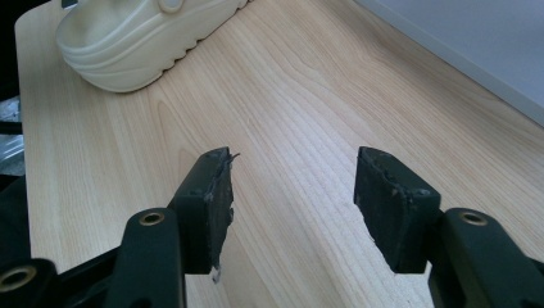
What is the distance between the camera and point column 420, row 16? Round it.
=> 0.24 m
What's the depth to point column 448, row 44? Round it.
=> 0.22 m
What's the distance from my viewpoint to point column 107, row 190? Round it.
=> 0.21 m
